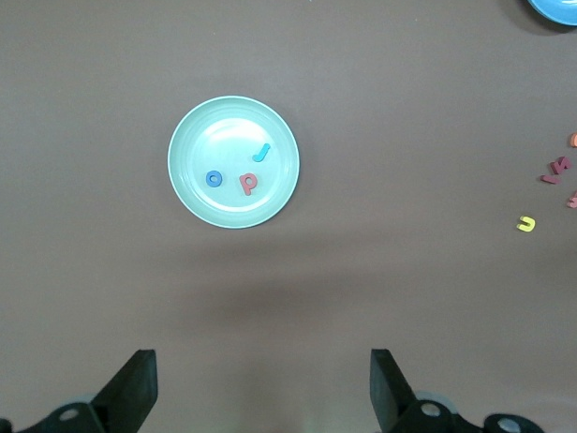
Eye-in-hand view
Pixel (282, 286) is how far from the camera in inches? Digits only.
=> 23.9
How far from the camera would you say pixel (37, 163) is in inches? Digits only.
=> 22.0
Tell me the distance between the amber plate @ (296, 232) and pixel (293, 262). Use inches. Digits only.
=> Not in frame
Give me the range from the camera to the green plate @ (220, 133). Use inches. Digits only.
=> 21.9
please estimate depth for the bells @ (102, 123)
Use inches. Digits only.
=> No bells visible
